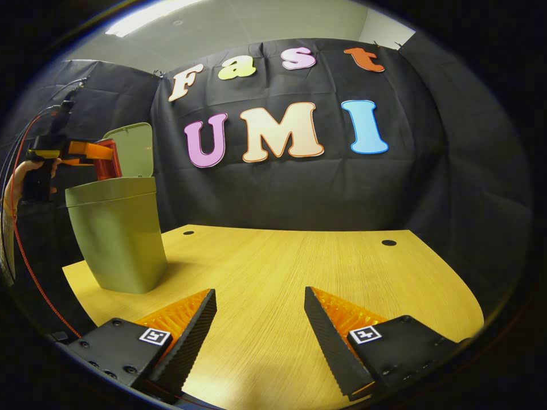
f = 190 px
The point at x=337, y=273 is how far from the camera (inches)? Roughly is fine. approximately 15 inches
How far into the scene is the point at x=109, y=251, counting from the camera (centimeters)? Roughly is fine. approximately 25 centimeters
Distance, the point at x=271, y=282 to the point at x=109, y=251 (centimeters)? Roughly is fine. approximately 35 centimeters
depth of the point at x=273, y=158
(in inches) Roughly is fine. approximately 31 inches
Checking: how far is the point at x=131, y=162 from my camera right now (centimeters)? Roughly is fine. approximately 39 centimeters
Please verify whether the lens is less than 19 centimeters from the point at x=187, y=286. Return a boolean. false
